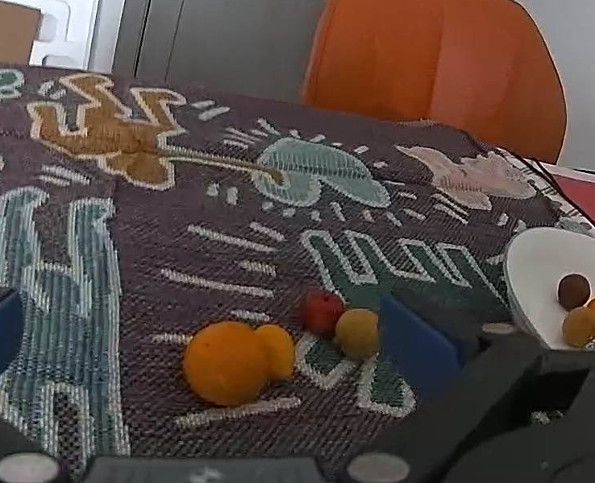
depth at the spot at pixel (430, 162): 56.5 centimeters
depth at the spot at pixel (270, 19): 173.1 centimeters
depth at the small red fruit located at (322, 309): 31.9 centimeters
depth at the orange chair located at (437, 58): 90.9 centimeters
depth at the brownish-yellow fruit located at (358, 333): 30.9 centimeters
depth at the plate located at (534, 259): 40.9 centimeters
